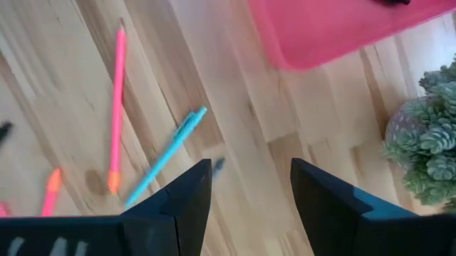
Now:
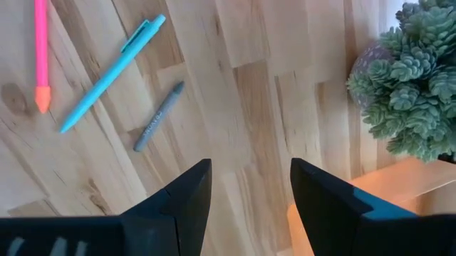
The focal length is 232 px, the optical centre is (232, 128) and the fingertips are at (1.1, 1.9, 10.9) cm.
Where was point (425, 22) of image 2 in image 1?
[447, 95]
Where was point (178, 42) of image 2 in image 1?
[218, 126]
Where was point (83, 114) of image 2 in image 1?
[142, 191]
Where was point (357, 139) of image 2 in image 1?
[407, 200]
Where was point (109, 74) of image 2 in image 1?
[163, 157]
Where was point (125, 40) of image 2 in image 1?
[176, 130]
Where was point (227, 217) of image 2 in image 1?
out of view
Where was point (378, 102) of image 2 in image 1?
[417, 169]
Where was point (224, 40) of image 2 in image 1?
[257, 121]
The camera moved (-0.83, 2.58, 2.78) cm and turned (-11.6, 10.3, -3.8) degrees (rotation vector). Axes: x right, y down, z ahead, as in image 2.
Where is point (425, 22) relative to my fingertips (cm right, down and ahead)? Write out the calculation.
Same point in image 1: (447, 95)
Lens distortion: small
Without the rotation = (447, 95) rotated by (11.6, -10.3, 3.8) degrees = (389, 65)
Parallax in y = 65 − 22 = 43 px
Pixels from centre = 65 − 128 = -63 px
Depth = (focal length × move down − pixels from centre × move ahead) / parallax = (232 × 2.58 − (-63) × 2.78) / 43 = (598.56 − (-175.14)) / 43 = 773.7 / 43 = 18.0 cm
Right of the camera ≈ 15.2 cm
Down from the camera ≈ -8.3 cm
From the fingertips = (right, down, depth) − fingertips = (15.2, -8.3, 18.0) − (1.1, 1.9, 10.9) = (14.1, -10.2, 7.1) cm
Between the fingers? no
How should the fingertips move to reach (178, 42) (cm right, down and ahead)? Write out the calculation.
Same point in image 1: (218, 126)
Lens distortion: small
Without the rotation = (218, 126) rotated by (11.6, -10.3, 3.8) degrees = (176, 75)
Parallax in y = 75 − 42 = 33 px
Pixels from centre = 75 − 128 = -53 px
Depth = (focal length × move down − pixels from centre × move ahead) / parallax = (232 × 2.58 − (-53) × 2.78) / 33 = (598.56 − (-147.34)) / 33 = 745.9 / 33 = 22.6 cm
Right of the camera = (x − centre x) × depth / focal length = (178 − 232) × 22.6 / 232 = -5.3 cm
Down from the camera = (y − centre y) × depth / focal length = (42 − 128) × 22.6 / 232 = -8.4 cm
From the fingertips = (right, down, depth) − fingertips = (-5.3, -8.4, 22.6) − (1.1, 1.9, 10.9) = (-6.4, -10.3, 11.7) cm
Between the fingers? no
